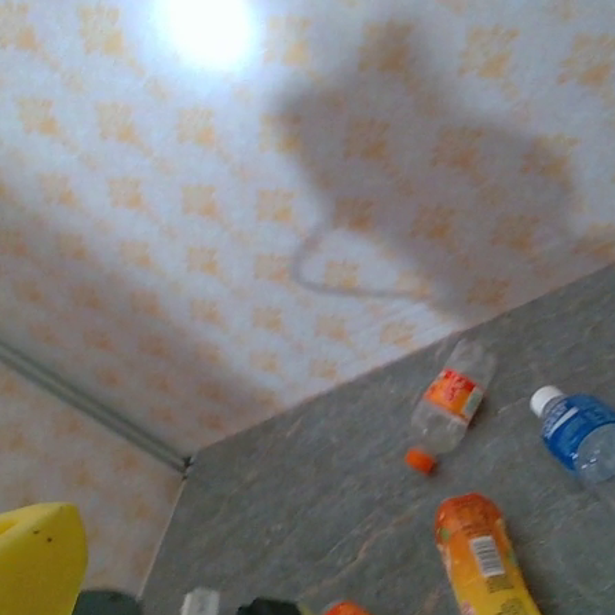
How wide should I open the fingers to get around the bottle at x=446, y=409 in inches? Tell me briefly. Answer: Looks like 2.2 inches.
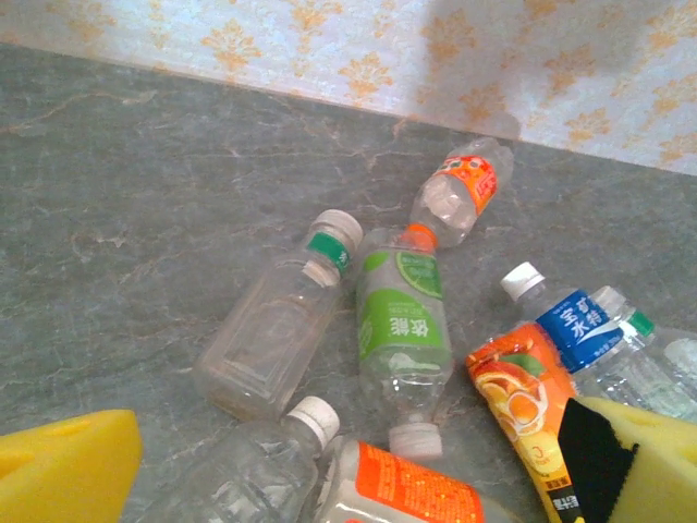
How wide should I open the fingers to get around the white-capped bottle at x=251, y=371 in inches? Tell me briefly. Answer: Looks like 2.2 inches.
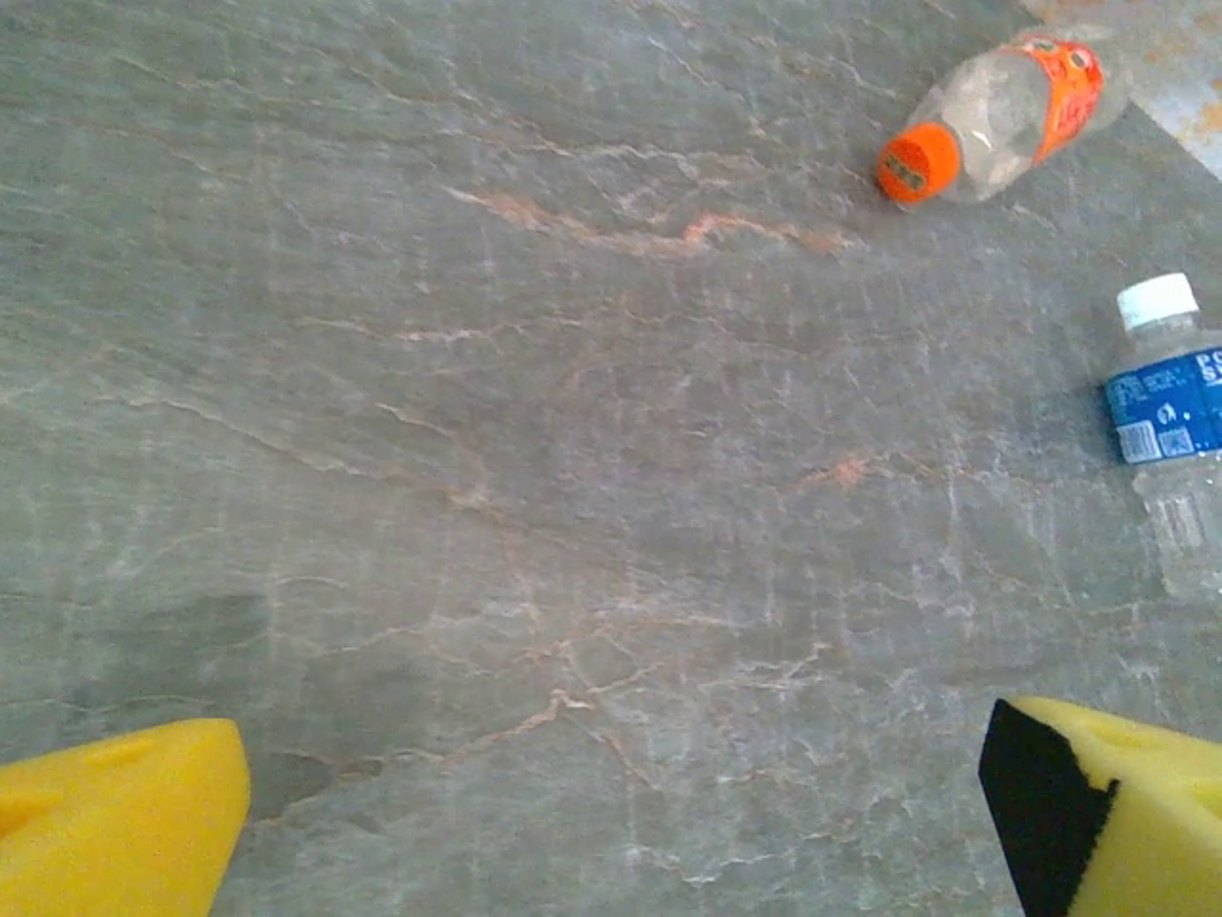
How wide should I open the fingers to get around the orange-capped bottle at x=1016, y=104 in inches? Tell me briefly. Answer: Looks like 2.3 inches.
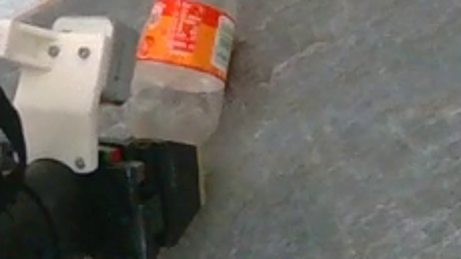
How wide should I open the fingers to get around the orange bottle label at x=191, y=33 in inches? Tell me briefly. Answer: Looks like 2.0 inches.
